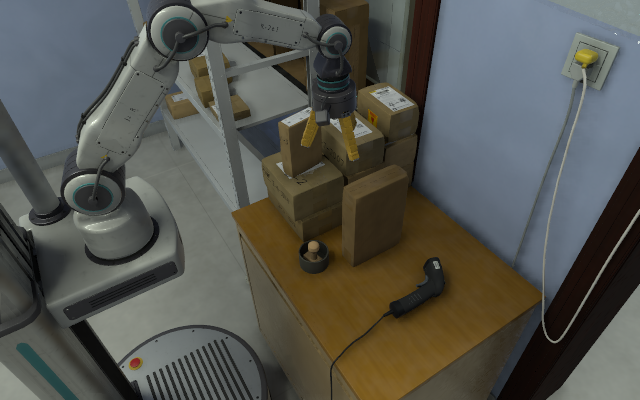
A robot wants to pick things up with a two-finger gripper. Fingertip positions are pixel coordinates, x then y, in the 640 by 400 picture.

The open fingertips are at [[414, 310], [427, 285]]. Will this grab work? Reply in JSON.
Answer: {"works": false, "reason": "too_narrow"}

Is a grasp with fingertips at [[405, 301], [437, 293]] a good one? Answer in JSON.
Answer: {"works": false, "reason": "too_narrow"}

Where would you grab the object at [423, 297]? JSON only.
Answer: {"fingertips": [[407, 288], [436, 307]]}

